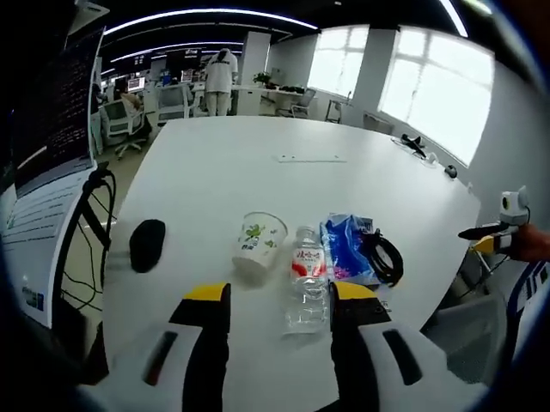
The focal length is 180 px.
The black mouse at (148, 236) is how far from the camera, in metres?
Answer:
Roughly 0.243 metres
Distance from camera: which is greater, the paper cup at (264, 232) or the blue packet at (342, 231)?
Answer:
The blue packet
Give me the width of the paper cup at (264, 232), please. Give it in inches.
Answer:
Roughly 2.3 inches
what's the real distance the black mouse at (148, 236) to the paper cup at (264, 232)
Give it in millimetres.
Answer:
Roughly 201 millimetres
